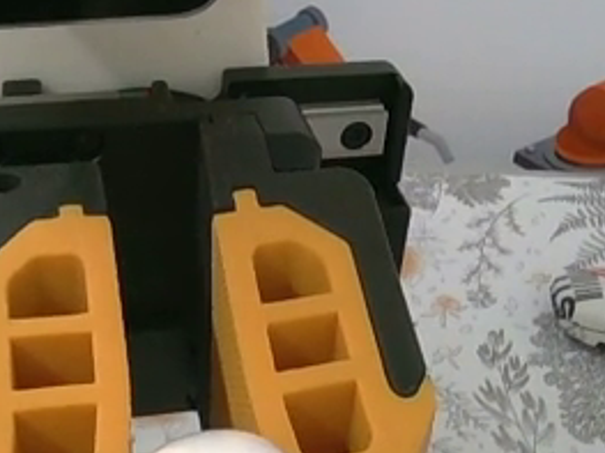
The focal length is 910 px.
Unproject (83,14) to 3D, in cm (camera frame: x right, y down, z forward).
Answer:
(-3.2, -3.1, 13.2)

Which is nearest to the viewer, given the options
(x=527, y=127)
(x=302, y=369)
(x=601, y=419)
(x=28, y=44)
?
(x=302, y=369)

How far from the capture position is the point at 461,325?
54.8 cm

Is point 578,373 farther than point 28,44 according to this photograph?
Yes

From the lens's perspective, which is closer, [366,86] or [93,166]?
[93,166]

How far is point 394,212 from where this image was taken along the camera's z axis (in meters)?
0.18

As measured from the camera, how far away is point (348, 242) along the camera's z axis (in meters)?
0.14

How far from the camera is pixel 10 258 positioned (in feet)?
0.41

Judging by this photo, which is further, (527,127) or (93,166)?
(527,127)

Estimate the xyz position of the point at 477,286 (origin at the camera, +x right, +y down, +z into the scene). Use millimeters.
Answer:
(108, 38, 577)

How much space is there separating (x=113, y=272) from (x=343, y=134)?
2.47 inches

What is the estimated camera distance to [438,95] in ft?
2.39

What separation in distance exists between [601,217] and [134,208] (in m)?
0.53

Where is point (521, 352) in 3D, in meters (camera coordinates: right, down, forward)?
(0.125, 0.073, 0.531)

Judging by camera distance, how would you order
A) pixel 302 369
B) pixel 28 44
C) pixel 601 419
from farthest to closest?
1. pixel 601 419
2. pixel 28 44
3. pixel 302 369

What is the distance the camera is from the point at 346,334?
0.13m

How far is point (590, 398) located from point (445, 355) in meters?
0.08

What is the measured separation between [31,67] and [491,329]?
0.43m

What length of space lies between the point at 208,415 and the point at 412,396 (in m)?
0.07

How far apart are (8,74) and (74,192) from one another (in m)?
0.03

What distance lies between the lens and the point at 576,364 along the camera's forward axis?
1.723 ft

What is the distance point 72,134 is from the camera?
14.8 cm

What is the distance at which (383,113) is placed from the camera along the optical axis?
0.563ft
